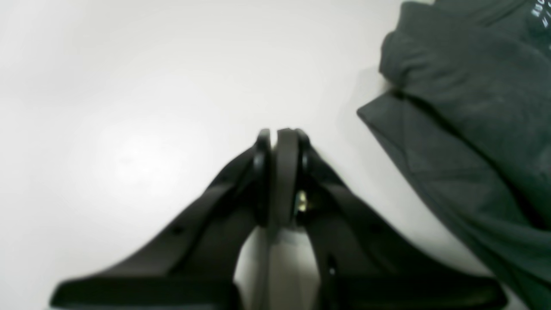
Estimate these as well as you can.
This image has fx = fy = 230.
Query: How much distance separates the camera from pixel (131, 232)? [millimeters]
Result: Looks like 134 millimeters.
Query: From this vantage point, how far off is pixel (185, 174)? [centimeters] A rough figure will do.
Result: Roughly 14 centimeters.
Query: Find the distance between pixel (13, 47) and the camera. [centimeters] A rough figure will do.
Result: Close to 17 centimeters.
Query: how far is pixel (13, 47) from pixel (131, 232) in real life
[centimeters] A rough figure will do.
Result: About 17 centimeters, straight-line.
